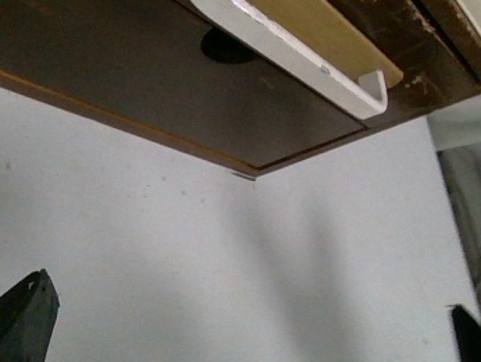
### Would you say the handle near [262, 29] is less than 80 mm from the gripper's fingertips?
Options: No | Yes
No

